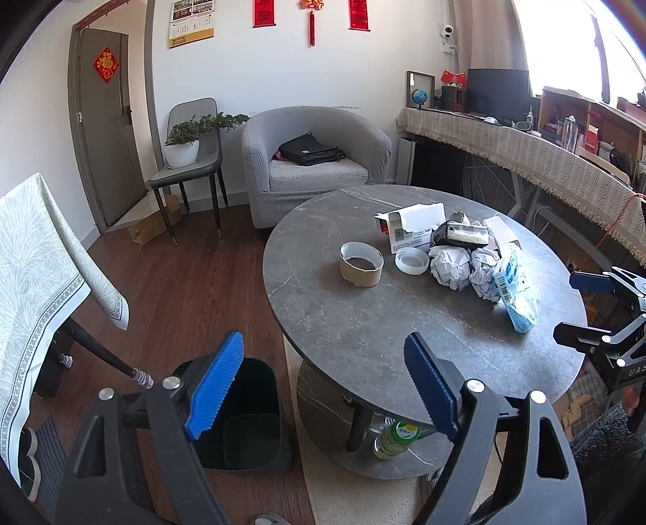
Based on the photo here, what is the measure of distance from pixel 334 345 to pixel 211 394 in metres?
0.13

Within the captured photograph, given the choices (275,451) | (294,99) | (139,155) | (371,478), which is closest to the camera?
(371,478)

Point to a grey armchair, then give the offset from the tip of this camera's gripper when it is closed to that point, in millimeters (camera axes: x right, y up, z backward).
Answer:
(314, 162), offset (-31, 580, -1078)

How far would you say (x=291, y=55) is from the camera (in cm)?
115.3

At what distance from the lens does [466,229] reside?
0.23 m

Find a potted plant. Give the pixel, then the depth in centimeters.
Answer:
(189, 137), 100.8 centimeters

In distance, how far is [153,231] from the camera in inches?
54.71

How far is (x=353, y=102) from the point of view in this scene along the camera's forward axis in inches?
55.89

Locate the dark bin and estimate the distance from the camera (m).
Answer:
(242, 420), 0.572 m

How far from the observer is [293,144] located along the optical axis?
52.43 inches

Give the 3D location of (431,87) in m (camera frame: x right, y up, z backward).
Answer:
(0.829, 1.350, -1.357)

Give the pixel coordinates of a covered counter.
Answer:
(525,149)

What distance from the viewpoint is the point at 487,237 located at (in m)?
0.22

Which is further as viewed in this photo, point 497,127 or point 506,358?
point 497,127

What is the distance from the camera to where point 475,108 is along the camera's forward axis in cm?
122.2

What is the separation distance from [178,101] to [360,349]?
181.4cm

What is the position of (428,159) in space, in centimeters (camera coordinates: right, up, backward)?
(73.1, 73.4, -145.6)

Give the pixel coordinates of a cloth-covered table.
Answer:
(36, 274)

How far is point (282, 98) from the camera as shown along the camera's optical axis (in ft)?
4.37

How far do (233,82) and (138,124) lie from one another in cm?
159.5

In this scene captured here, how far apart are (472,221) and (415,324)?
283mm

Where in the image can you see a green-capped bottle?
(398, 438)

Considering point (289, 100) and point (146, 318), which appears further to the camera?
point (289, 100)
